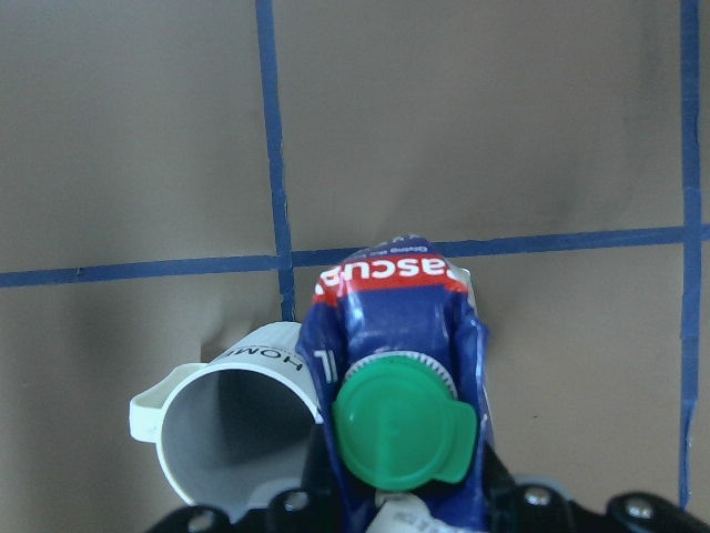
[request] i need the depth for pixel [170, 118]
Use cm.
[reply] 32.4
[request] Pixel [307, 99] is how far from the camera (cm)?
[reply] 31.4
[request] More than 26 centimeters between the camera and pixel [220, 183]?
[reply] yes
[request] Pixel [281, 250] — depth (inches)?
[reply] 12.9
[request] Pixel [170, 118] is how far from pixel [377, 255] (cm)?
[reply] 22.6
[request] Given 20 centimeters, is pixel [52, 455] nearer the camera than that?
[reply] no
